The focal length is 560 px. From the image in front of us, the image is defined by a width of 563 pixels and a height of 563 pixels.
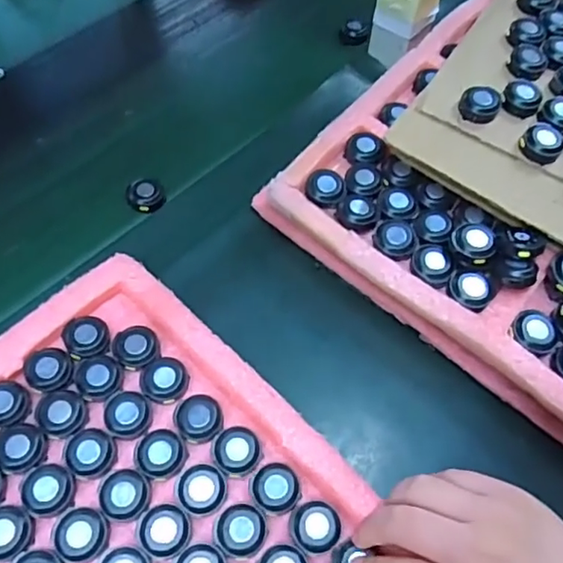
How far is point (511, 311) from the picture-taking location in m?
0.371

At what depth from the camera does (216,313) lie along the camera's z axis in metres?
0.392

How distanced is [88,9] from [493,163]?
553 mm

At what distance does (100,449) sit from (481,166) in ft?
1.067

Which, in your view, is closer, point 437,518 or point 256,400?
point 437,518

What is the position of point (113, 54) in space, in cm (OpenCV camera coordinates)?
(-17.3, -23.3, 57.3)

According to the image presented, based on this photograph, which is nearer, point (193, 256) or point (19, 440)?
point (19, 440)

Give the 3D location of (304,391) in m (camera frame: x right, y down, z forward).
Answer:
(0.016, 0.076, 0.383)

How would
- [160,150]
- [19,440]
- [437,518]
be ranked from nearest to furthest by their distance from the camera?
[437,518] < [19,440] < [160,150]

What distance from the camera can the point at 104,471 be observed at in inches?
13.41

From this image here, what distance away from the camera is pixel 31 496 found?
32.6 centimetres

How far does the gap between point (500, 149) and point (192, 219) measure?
243mm

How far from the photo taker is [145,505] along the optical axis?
33.1cm

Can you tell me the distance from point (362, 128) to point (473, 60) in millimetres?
107

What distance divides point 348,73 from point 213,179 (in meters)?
0.168

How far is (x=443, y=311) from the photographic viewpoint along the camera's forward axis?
0.369 m

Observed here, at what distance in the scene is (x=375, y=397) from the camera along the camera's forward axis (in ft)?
1.307

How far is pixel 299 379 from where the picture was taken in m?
0.384

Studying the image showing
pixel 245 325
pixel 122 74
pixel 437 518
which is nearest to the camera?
pixel 437 518

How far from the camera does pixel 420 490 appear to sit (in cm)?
29.2

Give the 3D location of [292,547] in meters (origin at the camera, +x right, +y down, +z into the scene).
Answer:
(0.006, 0.154, 0.322)

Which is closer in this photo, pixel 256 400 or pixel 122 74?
pixel 256 400

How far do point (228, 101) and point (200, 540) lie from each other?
391 millimetres
